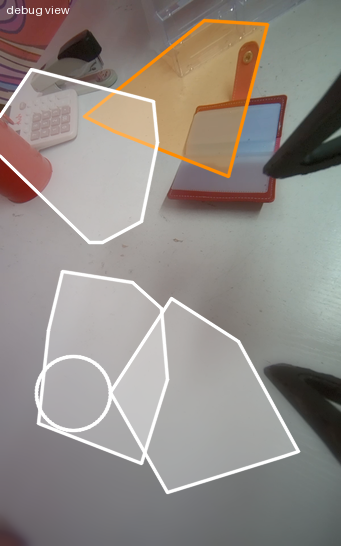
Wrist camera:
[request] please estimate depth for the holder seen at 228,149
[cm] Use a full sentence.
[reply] The distance from the camera to the holder seen at 228,149 comes out to 22.9 cm.
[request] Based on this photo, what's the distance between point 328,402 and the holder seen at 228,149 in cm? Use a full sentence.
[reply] The vector from point 328,402 to the holder seen at 228,149 has a length of 25.1 cm.
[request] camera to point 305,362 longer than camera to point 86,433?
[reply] Nope.
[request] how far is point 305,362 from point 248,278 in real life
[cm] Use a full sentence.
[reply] The distance separating point 248,278 and point 305,362 is roughly 8.3 cm.
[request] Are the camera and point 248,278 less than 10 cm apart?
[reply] Nope.
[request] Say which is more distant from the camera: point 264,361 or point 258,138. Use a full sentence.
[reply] Between point 264,361 and point 258,138, the object deeper in the scene is point 258,138.
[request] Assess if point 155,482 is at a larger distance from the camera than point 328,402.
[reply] Yep.
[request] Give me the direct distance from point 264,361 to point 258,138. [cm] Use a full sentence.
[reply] As the crow flies, point 264,361 to point 258,138 is 24.1 cm.
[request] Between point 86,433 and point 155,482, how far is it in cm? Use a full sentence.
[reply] The distance of point 155,482 from point 86,433 is about 7.5 cm.
